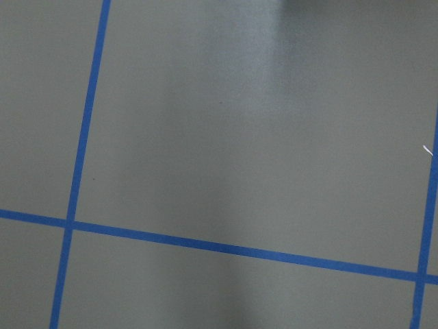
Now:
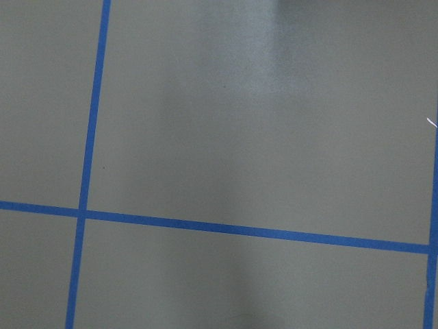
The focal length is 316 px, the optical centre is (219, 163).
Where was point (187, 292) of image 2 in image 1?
[173, 309]
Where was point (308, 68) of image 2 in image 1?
[306, 89]
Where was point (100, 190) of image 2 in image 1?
[90, 201]
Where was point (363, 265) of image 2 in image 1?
[351, 290]
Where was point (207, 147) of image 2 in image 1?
[200, 163]
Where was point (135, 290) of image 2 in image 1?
[121, 305]
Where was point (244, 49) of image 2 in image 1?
[243, 66]
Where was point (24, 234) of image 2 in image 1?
[9, 241]
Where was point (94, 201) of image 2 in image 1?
[83, 212]
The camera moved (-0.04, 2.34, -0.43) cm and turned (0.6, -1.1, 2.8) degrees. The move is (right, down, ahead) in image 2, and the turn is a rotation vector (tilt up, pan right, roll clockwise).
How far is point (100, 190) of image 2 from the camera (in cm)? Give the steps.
Match in image 1: (90, 201)
Lens distortion: small
With the camera's turn undone = (90, 201) rotated by (-0.6, 1.1, -2.8) degrees = (99, 210)
Shift in y = 210 - 190 = 20 px
Pixels from centre = 210 - 163 = 47 px
Depth = (focal length * move down - pixels from centre * move ahead) / shift = (316 * 2.34 - 47 * (-0.43)) / 20 = (739.44 - (-20.21)) / 20 = 759.65 / 20 = 38.0 cm
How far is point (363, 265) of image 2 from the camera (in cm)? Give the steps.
Match in image 1: (351, 290)
Lens distortion: small
With the camera's turn undone = (351, 290) rotated by (-0.6, 1.1, -2.8) degrees = (365, 288)
Shift in y = 288 - 265 = 23 px
Pixels from centre = 288 - 163 = 125 px
Depth = (focal length * move down - pixels from centre * move ahead) / shift = (316 * 2.34 - 125 * (-0.43)) / 23 = (739.44 - (-53.75)) / 23 = 793.19 / 23 = 34.5 cm
